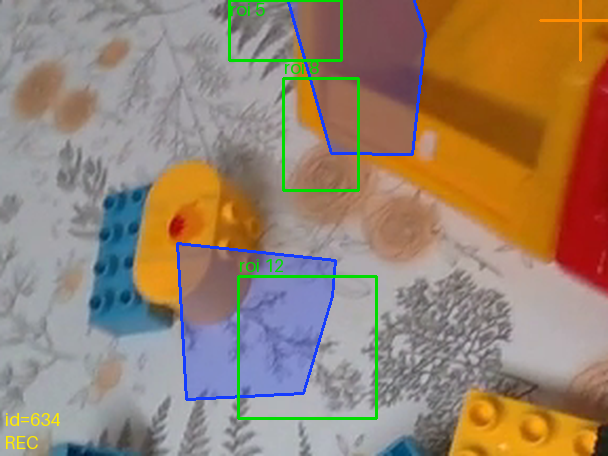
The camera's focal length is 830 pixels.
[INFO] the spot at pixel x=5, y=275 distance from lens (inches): 16.7
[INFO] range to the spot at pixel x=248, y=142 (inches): 15.1
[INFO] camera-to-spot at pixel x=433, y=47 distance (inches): 13.8
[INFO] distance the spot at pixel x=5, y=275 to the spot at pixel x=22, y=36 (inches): 6.7
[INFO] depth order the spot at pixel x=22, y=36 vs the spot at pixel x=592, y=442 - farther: spot at pixel x=22, y=36
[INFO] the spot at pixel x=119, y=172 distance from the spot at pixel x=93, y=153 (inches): 1.0
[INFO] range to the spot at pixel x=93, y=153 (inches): 16.9
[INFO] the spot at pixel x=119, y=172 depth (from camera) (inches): 16.3
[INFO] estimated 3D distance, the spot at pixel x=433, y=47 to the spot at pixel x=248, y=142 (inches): 3.7
